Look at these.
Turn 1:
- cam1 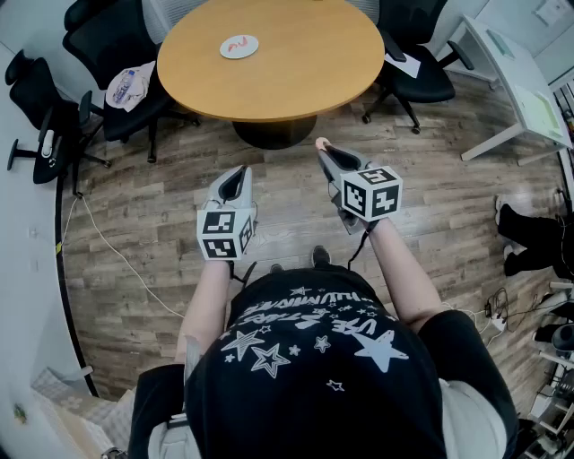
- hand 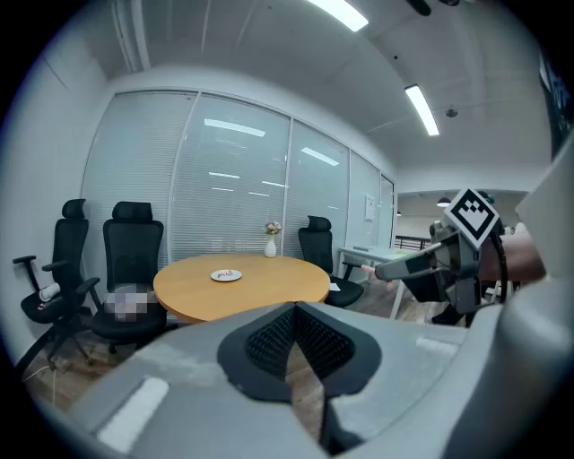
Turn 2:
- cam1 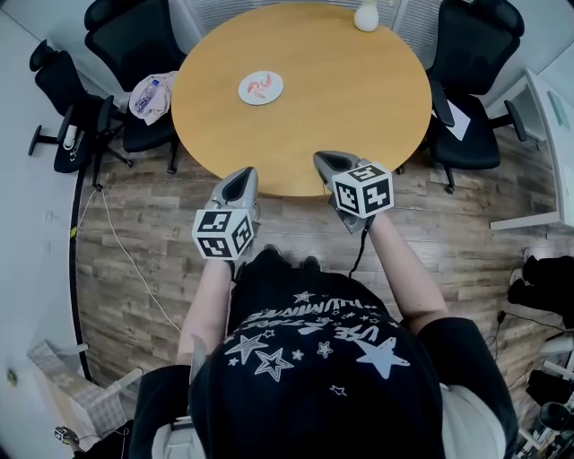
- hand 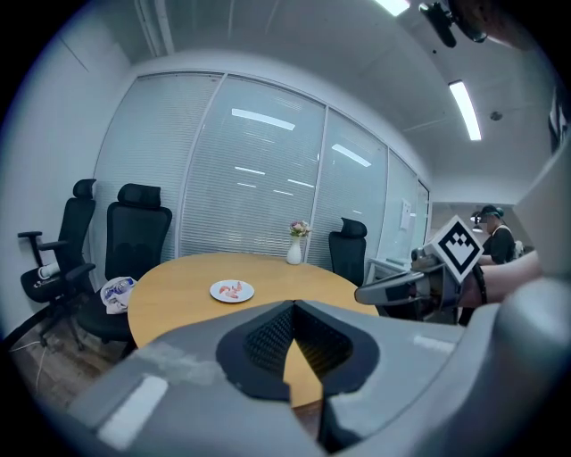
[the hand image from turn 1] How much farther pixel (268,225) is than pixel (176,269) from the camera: 49.2 centimeters.
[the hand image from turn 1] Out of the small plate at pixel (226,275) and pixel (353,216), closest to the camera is the small plate at pixel (226,275).
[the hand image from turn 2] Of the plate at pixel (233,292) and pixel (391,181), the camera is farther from pixel (391,181).
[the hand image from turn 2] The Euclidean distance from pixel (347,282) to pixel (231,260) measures 69.1 centimeters.
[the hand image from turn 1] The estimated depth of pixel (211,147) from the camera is 103.2 centimeters.
